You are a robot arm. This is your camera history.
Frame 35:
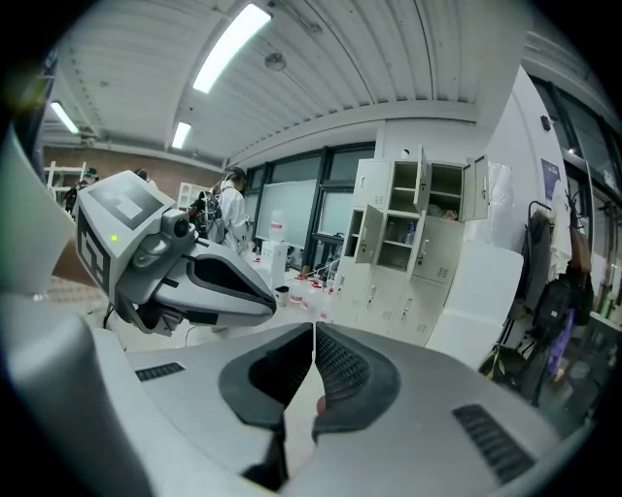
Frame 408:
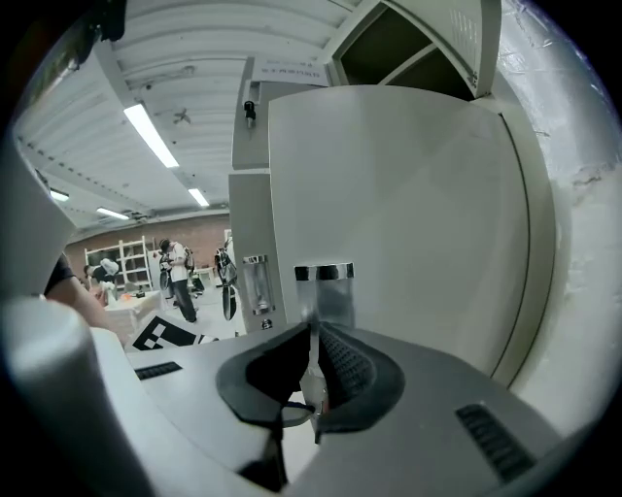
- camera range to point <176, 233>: 11.1 ft
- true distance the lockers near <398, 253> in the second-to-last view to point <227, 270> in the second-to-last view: 4.7 ft
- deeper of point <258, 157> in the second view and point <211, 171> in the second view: point <211, 171> in the second view
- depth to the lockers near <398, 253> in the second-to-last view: 4.2 ft
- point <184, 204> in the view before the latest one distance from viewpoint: 11.2 ft
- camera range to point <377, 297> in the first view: 3.8 ft
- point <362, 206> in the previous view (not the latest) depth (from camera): 4.1 ft
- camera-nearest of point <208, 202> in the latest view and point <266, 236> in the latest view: point <266, 236> in the latest view
